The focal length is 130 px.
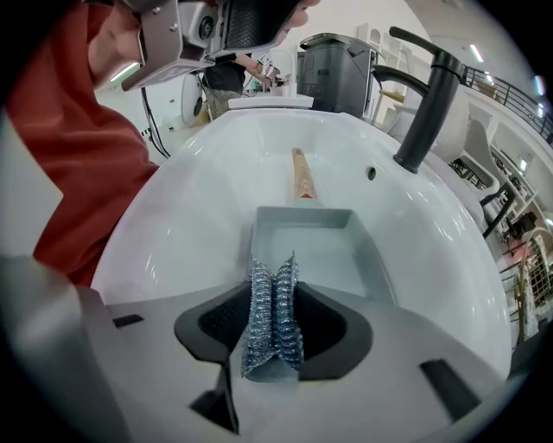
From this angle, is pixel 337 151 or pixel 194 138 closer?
pixel 194 138

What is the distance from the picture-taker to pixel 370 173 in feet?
0.54

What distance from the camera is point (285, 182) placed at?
10.56 inches

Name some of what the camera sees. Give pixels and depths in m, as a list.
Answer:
- scrubber [273, 316]: 0.080 m

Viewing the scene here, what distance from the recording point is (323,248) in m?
0.18

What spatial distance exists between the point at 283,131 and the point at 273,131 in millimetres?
27

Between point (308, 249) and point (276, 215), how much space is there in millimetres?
68

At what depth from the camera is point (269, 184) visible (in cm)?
26.2

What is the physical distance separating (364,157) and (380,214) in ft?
0.32

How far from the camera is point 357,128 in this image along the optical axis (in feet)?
0.74

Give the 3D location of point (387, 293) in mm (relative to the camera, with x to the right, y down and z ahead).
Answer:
(134, 89, 120)

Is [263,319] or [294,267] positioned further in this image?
[294,267]

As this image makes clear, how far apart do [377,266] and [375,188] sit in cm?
10.6

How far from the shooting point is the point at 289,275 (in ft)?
0.32

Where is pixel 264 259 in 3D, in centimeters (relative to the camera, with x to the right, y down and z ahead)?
(-1.9, 5.1, 17.1)

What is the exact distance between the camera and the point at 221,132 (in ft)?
0.66

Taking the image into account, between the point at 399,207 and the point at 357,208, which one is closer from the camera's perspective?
the point at 399,207

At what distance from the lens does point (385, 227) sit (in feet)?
0.45
